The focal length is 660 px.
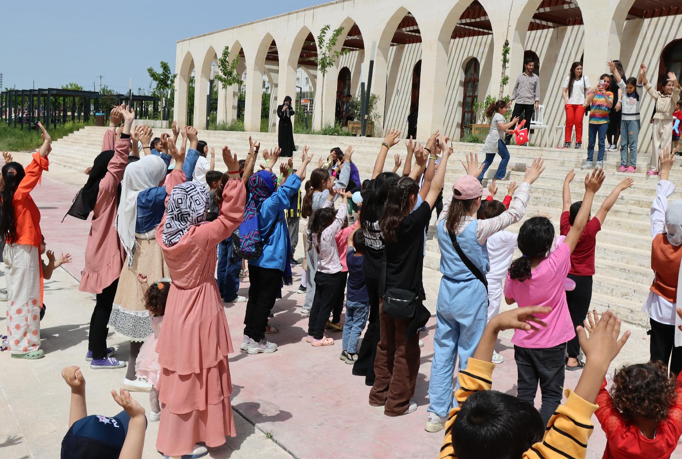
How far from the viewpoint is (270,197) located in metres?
5.96

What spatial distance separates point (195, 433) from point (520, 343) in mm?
2143

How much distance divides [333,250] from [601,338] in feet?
15.4

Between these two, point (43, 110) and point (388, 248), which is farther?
point (43, 110)

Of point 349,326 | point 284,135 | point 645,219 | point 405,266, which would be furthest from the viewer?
point 284,135

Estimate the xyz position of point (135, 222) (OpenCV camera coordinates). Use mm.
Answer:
(-1619, -53, 5163)

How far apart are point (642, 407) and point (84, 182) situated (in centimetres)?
2187

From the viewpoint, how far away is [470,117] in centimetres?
2213

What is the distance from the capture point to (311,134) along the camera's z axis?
71.4 feet

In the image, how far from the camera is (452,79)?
22.6 m

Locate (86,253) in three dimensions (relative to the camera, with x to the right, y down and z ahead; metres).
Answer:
(-2.13, 0.20, 5.49)

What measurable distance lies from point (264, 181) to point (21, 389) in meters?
2.79

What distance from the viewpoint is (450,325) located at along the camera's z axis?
15.1 ft

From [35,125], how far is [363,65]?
2945 cm

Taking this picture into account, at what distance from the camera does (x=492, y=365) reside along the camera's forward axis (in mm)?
2109

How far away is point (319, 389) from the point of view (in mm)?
5309

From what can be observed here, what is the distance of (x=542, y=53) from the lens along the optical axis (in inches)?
764

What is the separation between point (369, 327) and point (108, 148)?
285cm

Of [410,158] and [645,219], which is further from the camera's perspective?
[645,219]

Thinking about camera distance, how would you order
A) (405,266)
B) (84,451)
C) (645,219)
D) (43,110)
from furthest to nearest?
(43,110) > (645,219) > (405,266) > (84,451)

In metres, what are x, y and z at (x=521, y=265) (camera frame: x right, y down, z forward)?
(1.16, 0.23, 4.19)

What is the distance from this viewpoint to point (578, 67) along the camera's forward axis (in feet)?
39.3
